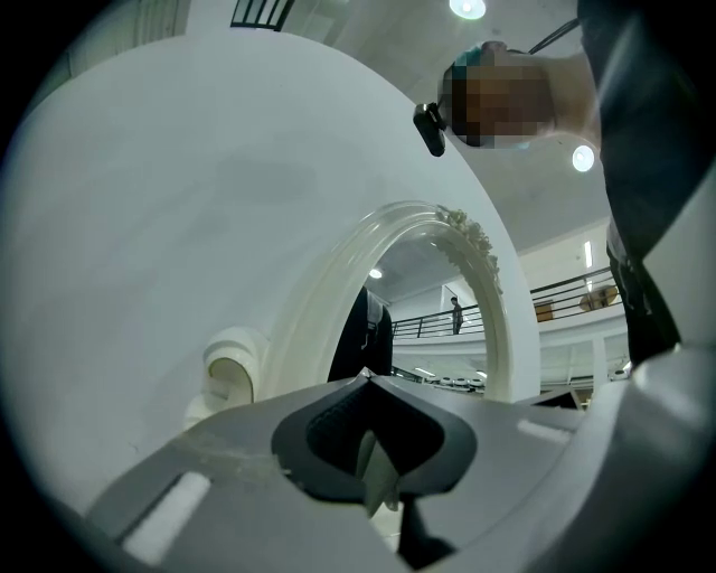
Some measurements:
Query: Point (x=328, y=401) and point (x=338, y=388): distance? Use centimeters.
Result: 1.5 cm
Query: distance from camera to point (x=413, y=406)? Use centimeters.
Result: 6.6 cm
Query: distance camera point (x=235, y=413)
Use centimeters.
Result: 5.2 cm
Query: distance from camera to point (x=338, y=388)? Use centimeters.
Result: 8.8 cm
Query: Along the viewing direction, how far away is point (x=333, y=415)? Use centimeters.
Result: 6.9 cm
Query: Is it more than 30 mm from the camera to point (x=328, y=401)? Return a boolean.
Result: true
